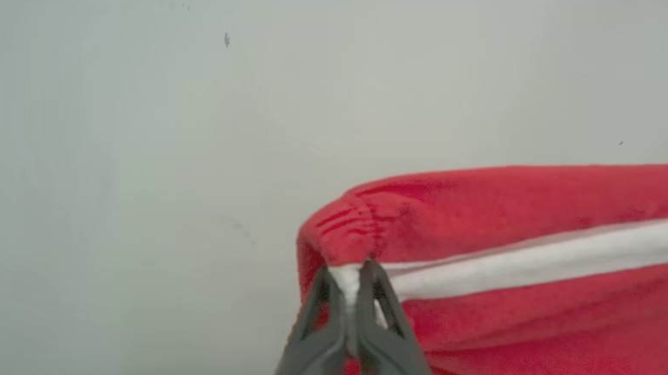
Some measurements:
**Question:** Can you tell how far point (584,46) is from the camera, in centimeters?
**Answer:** 49.6 cm

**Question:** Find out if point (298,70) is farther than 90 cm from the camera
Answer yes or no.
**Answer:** no

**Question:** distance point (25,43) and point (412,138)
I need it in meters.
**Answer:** 0.326 m

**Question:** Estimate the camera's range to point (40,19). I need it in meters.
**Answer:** 0.278 m

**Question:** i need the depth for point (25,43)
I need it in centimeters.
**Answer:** 27.9 cm

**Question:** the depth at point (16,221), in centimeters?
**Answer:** 31.2 cm

